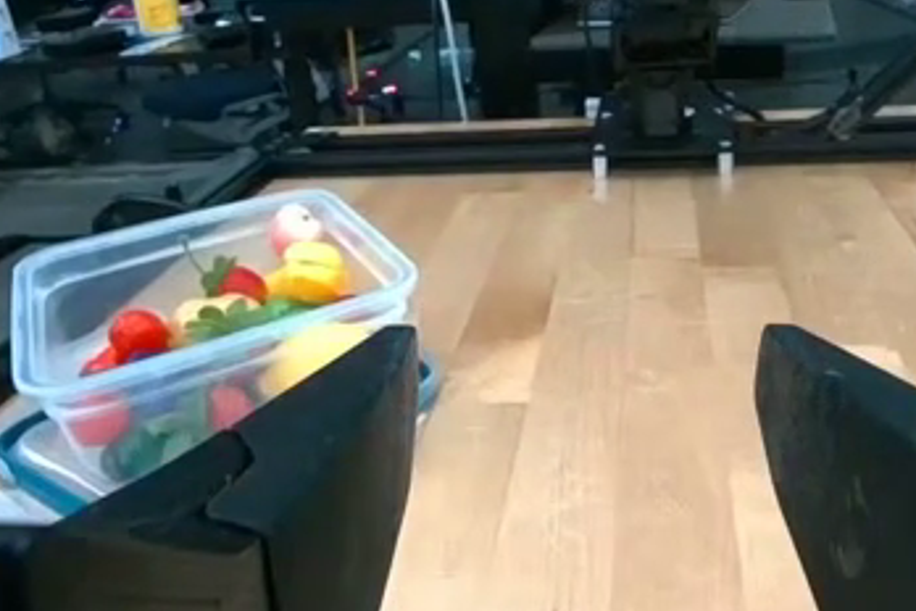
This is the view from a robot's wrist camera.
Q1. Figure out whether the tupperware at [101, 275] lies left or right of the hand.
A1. left

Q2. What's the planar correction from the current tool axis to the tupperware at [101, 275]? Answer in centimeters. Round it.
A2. left by 23 centimeters, then down by 13 centimeters

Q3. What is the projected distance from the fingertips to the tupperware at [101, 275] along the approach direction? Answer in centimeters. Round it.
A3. 32 centimeters

